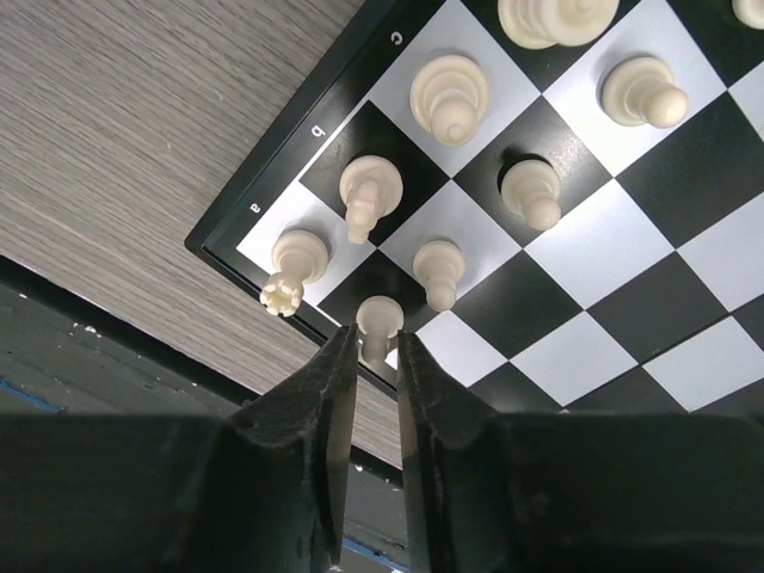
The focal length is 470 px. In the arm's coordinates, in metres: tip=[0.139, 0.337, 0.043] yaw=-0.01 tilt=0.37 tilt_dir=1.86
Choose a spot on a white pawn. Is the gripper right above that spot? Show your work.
White pawn: at (381, 315)
Spot straight below the gripper: (375, 342)
Gap right in the picture ≈ 0.002 m
Gap up in the picture ≈ 0.006 m
Picture right, in the arm's axes = (cos(yaw), sin(yaw)) = (cos(-0.01), sin(-0.01)) = (1.000, -0.010)
Picture up, in the arm's axes = (-sin(yaw), cos(yaw)) = (0.010, 1.000)
Move = gap right × picture right + gap up × picture up = 0.002 × (1.000, -0.010) + 0.006 × (0.010, 1.000) = (0.002, 0.006) m
New position = tip + move = (0.139, 0.337) + (0.002, 0.006) = (0.141, 0.343) m
Length of the move = √(0.002² + 0.006²) = 0.006 m
Lined up (within 0.02 m)? 0.006 < 0.02, so yes
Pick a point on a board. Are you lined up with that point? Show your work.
Board: at (573, 257)
Spot straight below the gripper: (375, 342)
Gap right in the picture ≈ 0.060 m
Gap up in the picture ≈ 0.028 m
Picture right, in the arm's axes = (cos(yaw), sin(yaw)) = (cos(-0.01), sin(-0.01)) = (1.000, -0.010)
Picture up, in the arm's axes = (-sin(yaw), cos(yaw)) = (0.010, 1.000)
Move = gap right × picture right + gap up × picture up = 0.060 × (1.000, -0.010) + 0.028 × (0.010, 1.000) = (0.060, 0.027) m
New position = tip + move = (0.139, 0.337) + (0.060, 0.027) = (0.199, 0.364) m
Length of the move = √(0.060² + 0.027²) = 0.066 m
Lined up (within 0.02 m)? 0.066 ≥ 0.02, so no
